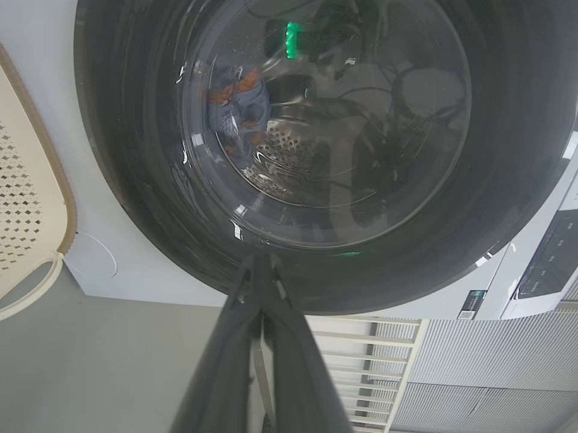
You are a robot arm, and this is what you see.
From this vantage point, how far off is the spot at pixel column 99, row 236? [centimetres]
40.5 centimetres
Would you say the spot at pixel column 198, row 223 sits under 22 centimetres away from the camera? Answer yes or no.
no
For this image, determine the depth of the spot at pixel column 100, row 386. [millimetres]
564 millimetres
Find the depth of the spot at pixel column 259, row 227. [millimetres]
388 millimetres
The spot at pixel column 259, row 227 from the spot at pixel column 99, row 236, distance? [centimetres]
23.3 centimetres
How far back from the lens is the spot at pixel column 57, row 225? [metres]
0.343 metres
